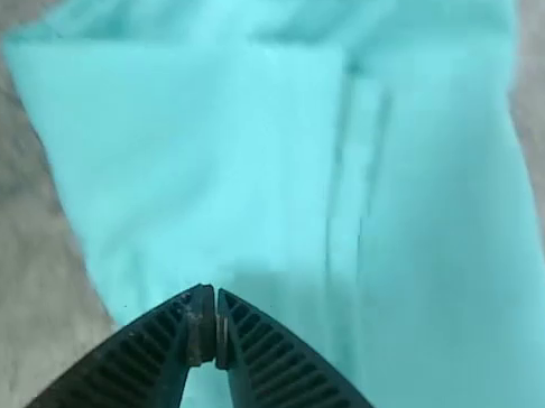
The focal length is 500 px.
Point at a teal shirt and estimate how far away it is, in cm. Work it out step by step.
Position in the image: (302, 173)
Edge pixels: (83, 256), (532, 195)
Apparent size = √((532 − 83)² + (256 − 195)²) = 453 px
Physical size ≈ 13.9 cm
Distance from the camera = focal length × physical size / apparent size = 500 × 13.9 / 453 = 15.3 cm
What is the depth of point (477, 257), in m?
0.158
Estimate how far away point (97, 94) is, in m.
0.130
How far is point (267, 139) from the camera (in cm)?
14.0
